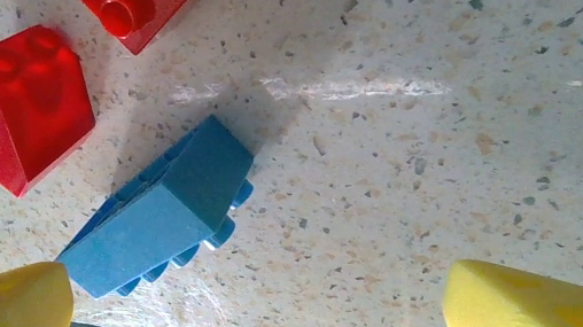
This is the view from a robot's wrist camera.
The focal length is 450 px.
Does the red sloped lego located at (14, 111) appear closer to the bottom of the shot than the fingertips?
No.
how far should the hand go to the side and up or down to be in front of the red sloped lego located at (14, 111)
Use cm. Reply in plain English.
You'd go 6.3 centimeters left and 2.2 centimeters up.
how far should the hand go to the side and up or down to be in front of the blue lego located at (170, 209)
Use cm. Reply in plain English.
You'd go 2.1 centimeters left and 0.3 centimeters up.
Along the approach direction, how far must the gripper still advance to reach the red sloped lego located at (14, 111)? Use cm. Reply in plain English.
I'd say 3.7 centimeters.
